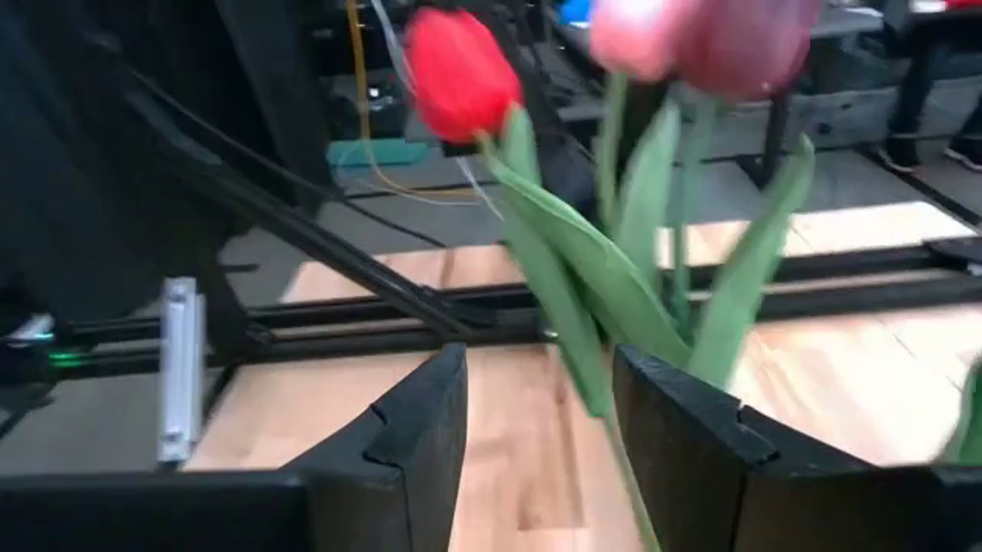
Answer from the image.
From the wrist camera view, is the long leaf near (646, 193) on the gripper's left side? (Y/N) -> N
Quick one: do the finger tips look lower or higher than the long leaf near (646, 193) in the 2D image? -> lower
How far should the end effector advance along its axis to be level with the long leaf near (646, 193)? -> 0.076 m
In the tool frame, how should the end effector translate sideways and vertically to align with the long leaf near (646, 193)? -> 0.040 m right; 0.022 m up
